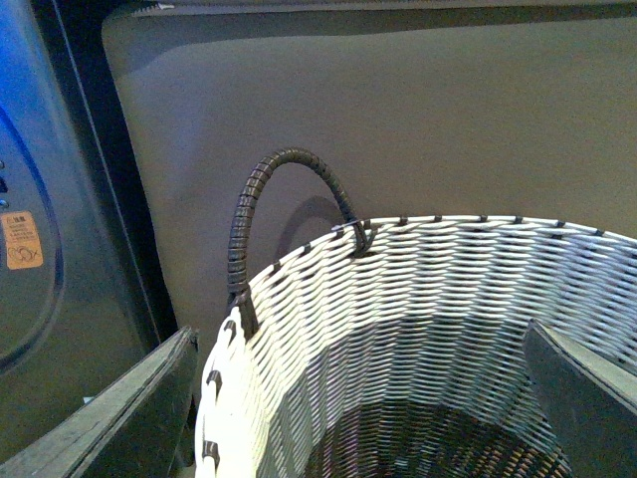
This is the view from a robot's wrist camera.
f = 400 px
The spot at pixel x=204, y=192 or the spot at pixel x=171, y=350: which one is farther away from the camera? The spot at pixel x=204, y=192
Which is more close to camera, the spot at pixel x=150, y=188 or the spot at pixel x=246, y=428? The spot at pixel x=246, y=428
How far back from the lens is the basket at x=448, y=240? 0.373 m
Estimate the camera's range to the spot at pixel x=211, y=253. 0.405 m
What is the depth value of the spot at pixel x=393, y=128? 0.337 m
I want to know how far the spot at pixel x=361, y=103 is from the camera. 0.327 m
